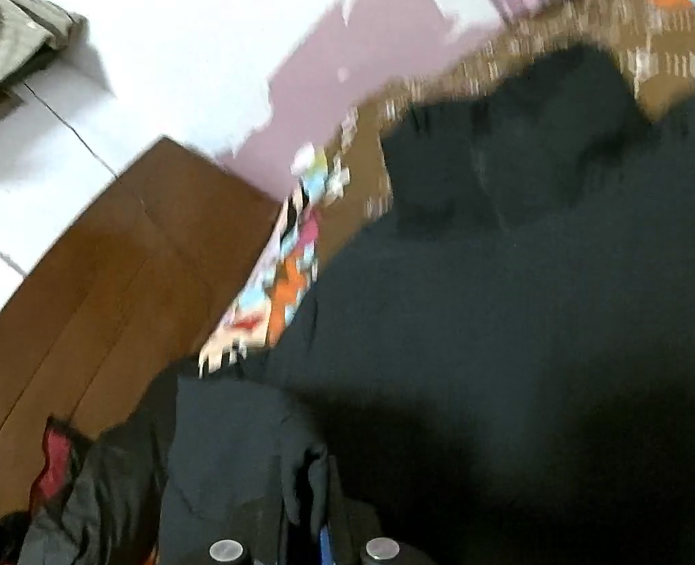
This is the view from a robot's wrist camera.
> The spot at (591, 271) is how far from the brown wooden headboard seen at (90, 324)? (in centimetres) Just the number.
92.0
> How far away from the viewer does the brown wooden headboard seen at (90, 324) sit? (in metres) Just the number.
0.793
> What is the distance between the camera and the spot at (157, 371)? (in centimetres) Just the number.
84.4
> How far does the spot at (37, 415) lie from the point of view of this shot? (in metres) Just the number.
0.649
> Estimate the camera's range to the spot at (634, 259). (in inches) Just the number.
7.5
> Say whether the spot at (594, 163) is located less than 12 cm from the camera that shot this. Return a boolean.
false
